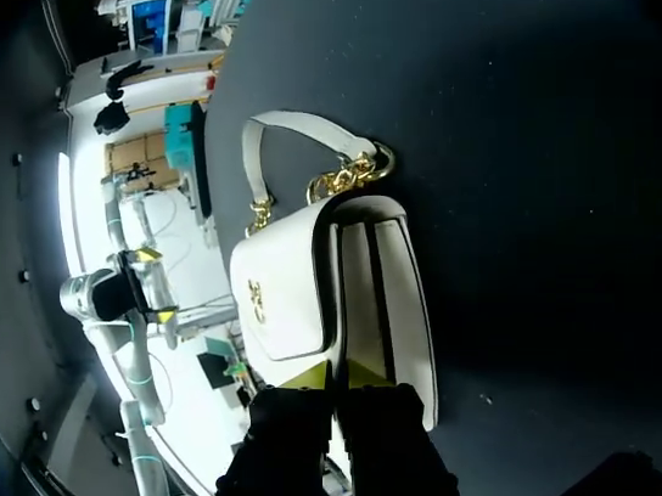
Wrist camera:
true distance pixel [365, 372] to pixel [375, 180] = 8.5 cm.
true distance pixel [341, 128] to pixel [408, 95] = 4.9 cm.
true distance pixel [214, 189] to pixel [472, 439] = 70.2 cm.
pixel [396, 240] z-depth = 10.9 cm.
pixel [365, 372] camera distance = 9.4 cm.
